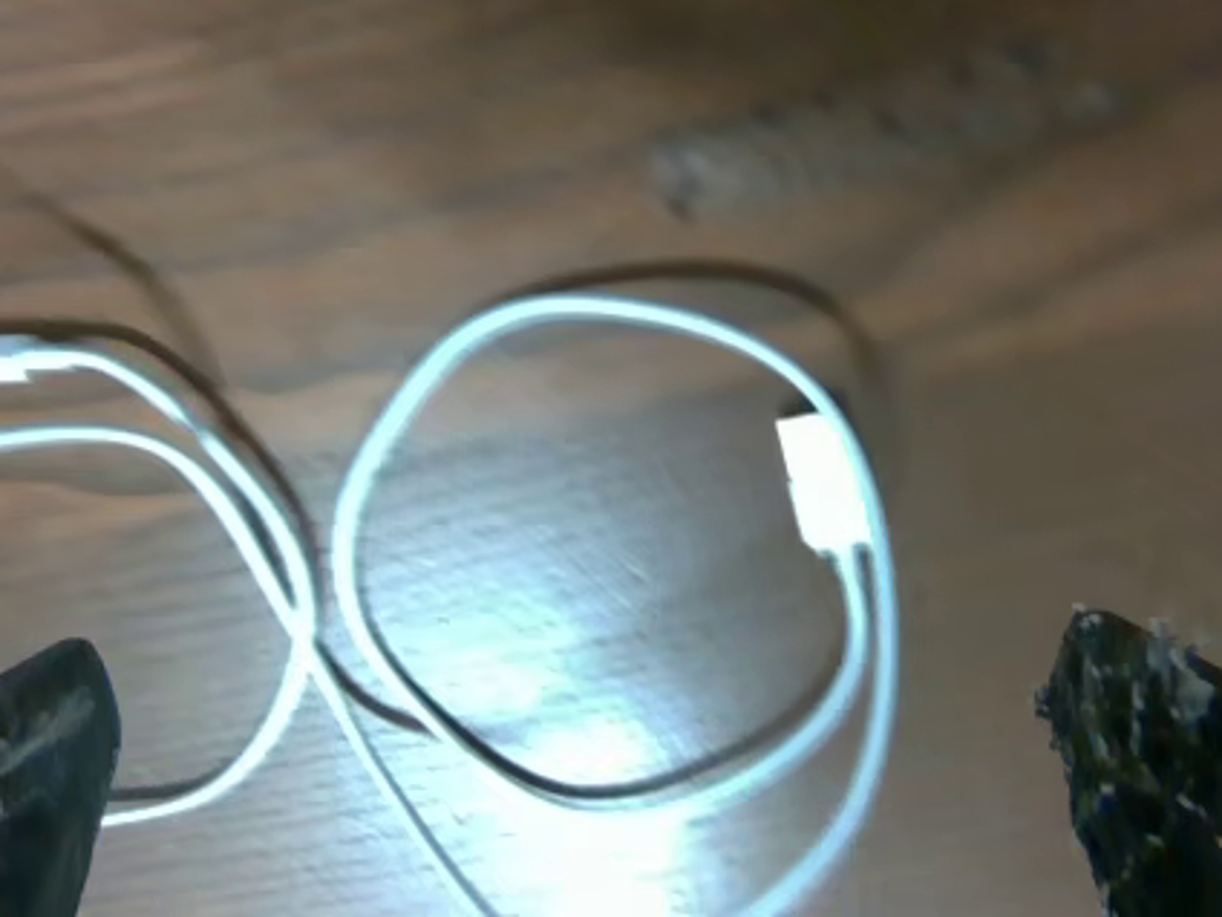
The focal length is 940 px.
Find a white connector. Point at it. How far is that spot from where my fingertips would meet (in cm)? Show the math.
Where the fingertips would meet: at (554, 737), depth ≈ 9.5 cm
White connector: at (819, 483), depth ≈ 18.4 cm
Ahead = object depth - fingertip depth = 18.4 - 9.5 = 8.9 cm
Right of the fingertips ≈ 5.2 cm
Down from the fingertips ≈ -1.7 cm
Straight-line distance = √(ahead² + right² + down²) = √(8.9² + 5.2² + (-1.7)²) = 10.4 cm
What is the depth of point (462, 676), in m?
0.197
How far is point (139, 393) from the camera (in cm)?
18.7
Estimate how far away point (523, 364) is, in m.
0.183
